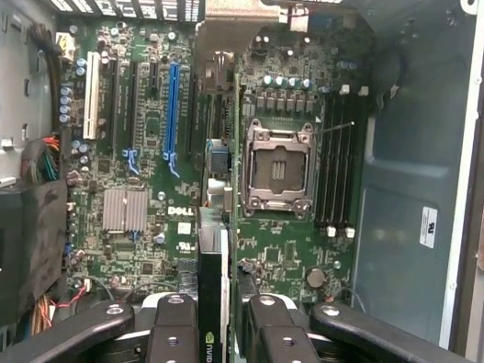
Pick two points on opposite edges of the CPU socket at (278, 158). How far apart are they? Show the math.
Physical size: about 8.3 cm
Opposite edges: (275, 210), (281, 131)
Apparent size = sqrt((281 - 275)^2 + (210 - 131)^2) = 79 px
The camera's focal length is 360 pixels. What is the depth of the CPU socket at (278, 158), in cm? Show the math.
Depth = focal length * physical size / apparent size = 360 * 8.3 / 79 = 37.8 cm
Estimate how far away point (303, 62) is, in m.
0.378
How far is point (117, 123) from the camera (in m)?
0.373
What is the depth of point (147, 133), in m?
0.376
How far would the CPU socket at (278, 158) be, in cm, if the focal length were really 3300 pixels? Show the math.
Depth = focal length * physical size / apparent size = 3300 * 8.3 / 79 = 346.7 cm
